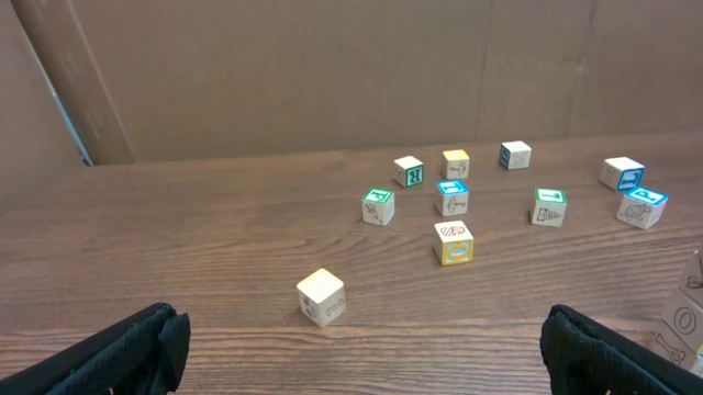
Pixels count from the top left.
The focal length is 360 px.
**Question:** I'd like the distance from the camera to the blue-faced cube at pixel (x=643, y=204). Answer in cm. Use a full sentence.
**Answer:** Relative to the camera, the blue-faced cube at pixel (x=643, y=204) sits at a depth of 36.7 centimeters.

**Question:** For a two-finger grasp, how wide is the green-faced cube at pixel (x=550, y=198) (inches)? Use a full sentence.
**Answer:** A grasp on the green-faced cube at pixel (x=550, y=198) requires a jaw opening of about 1.3 inches.

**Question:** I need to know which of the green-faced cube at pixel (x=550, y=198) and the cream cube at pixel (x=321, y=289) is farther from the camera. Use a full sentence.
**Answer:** When the green-faced cube at pixel (x=550, y=198) and the cream cube at pixel (x=321, y=289) are compared by camera distance, the farther is the green-faced cube.

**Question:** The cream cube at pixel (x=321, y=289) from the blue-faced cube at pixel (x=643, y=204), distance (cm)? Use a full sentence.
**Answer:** From the cream cube at pixel (x=321, y=289) to the blue-faced cube at pixel (x=643, y=204) it is 34.3 centimeters.

